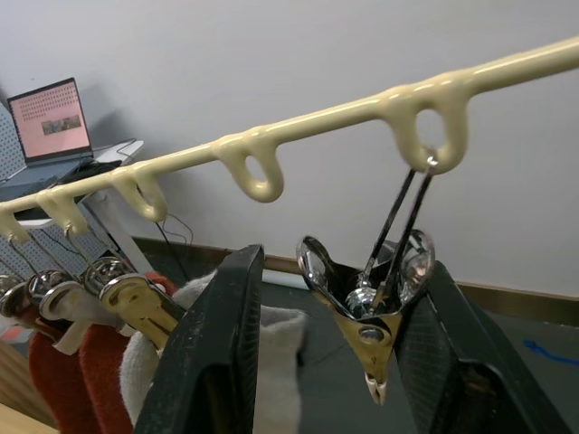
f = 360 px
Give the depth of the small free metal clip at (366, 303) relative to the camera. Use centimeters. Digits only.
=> 7.7
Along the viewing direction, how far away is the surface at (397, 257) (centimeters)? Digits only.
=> 7.8
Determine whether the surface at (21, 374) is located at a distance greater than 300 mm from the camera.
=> yep
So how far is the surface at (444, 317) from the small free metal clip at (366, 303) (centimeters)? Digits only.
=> 1.7
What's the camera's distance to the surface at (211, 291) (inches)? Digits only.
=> 2.9
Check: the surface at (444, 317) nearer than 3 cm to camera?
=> nope
